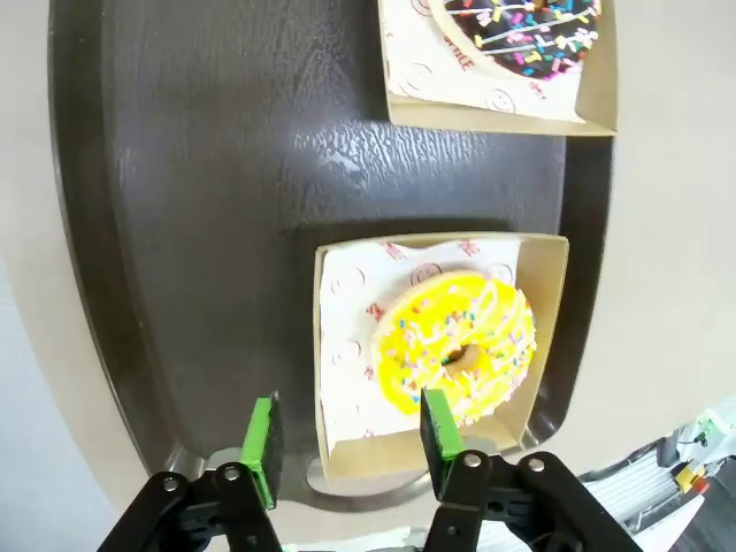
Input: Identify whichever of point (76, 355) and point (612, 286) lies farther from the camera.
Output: point (612, 286)
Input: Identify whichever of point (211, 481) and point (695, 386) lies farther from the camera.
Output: point (695, 386)
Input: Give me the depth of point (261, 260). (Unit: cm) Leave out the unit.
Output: 21.5
